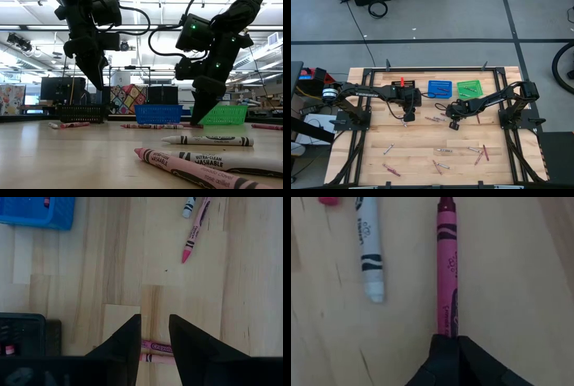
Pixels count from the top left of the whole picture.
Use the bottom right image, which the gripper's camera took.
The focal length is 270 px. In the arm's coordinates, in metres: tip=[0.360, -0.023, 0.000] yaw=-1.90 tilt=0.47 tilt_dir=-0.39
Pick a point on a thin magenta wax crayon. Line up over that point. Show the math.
Thin magenta wax crayon: pixel (447, 259)
Spot straight below the gripper: (456, 345)
Gap right in the image ≈ -0.004 m
Gap up in the image ≈ 0.034 m
Image right, in the arm's axes = (cos(yaw), sin(yaw)) = (cos(-1.90), sin(-1.90)) = (-0.323, -0.946)
Image up, in the arm's axes = (-sin(yaw), cos(yaw)) = (0.946, -0.323)
Move = gap right * image right + gap up * image up = -0.004 * (-0.323, -0.946) + 0.034 * (0.946, -0.323) = (0.033, -0.007) m
Target = tip + move = (0.360, -0.023) + (0.033, -0.007) = (0.393, -0.030) m
Length of the move = sqrt(0.033^2 + (-0.007)^2) = 0.034 m
Lined up before moving (within 0.02 m)? 0.034 >= 0.02, so no
